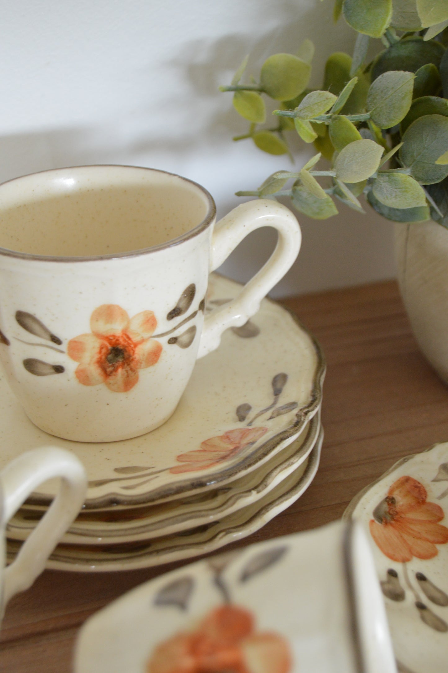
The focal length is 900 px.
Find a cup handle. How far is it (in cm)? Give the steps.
Pixel: (261, 278)
Opposite edges: (203, 356), (275, 202)
Apparent size = sqrt((275 - 203)^2 + (356 - 202)^2) = 170 px
Physical size: about 6.7 cm
Distance = focal length * physical size / apparent size = 900 * 6.7 / 170 = 35.5 cm
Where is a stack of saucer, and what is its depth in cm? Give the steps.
Pixel: (191, 452)
Opposite edges: (11, 557), (323, 369)
Apparent size = sqrt((323 - 11)^2 + (557 - 369)^2) = 364 px
Physical size: about 12.8 cm
Distance = focal length * physical size / apparent size = 900 * 12.8 / 364 = 31.6 cm
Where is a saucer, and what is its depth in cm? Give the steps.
Pixel: (185, 538)
Opposite edges: (10, 560), (309, 484)
Apparent size = sqrt((309 - 10)^2 + (560 - 484)^2) = 309 px
Physical size: about 10.0 cm
Distance = focal length * physical size / apparent size = 900 * 10.0 / 309 = 29.1 cm
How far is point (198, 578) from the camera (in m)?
0.228
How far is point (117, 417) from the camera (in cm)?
33.0
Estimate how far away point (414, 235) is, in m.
0.368
